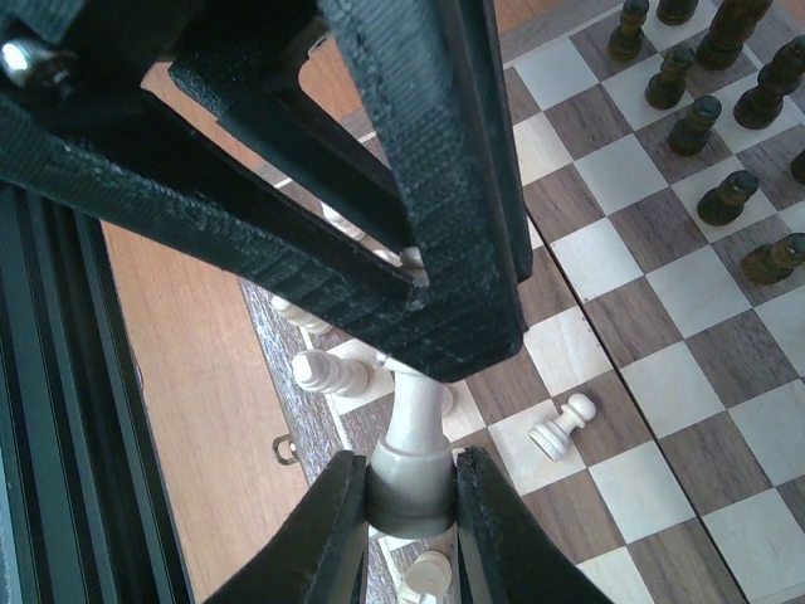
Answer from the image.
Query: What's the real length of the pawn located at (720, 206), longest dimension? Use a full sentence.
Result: In the real world, the longest dimension of the pawn located at (720, 206) is about 1.0 inches.
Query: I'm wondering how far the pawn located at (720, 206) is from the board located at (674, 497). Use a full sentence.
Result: distance from the board located at (674, 497) to the pawn located at (720, 206) is roughly 4.6 inches
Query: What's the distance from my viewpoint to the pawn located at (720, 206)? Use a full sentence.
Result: The estimated depth of the pawn located at (720, 206) from the camera is 7.7 inches.
